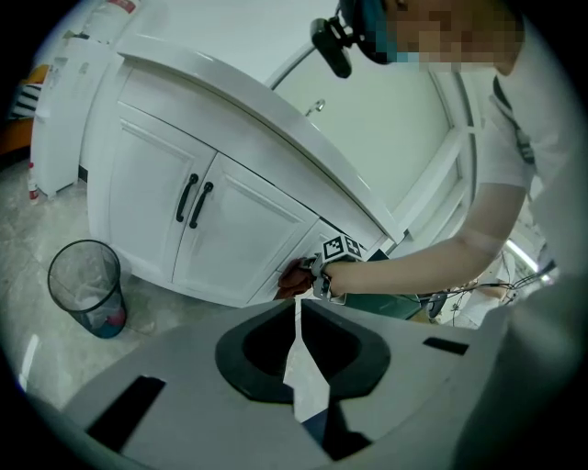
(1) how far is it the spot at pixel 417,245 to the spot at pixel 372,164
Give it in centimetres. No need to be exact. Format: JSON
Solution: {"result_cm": 169}
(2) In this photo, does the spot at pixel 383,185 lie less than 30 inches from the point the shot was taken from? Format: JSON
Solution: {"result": false}
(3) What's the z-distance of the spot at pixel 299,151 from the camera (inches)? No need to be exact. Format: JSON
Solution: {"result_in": 10}
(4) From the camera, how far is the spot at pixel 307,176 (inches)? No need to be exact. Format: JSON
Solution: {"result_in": 12}
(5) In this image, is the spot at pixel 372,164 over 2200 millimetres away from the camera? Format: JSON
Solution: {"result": false}
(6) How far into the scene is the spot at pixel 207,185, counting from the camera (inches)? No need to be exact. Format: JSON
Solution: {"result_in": 10}
